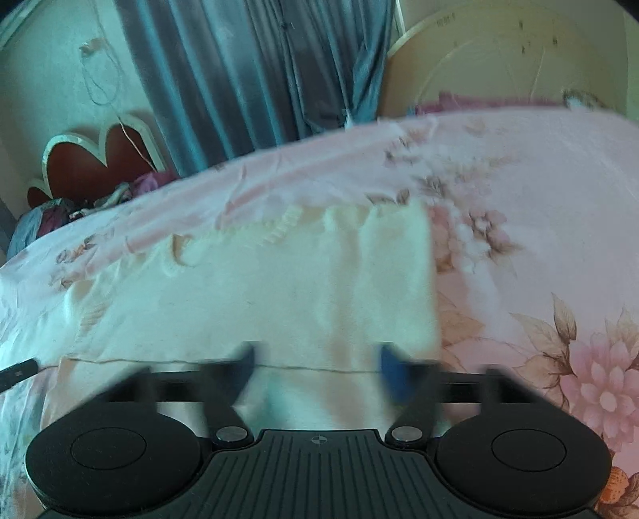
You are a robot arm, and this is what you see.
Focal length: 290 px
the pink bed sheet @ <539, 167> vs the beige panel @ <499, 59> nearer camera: pink bed sheet
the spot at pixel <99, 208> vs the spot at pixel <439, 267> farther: spot at pixel <99, 208>
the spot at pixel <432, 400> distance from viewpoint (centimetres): 7
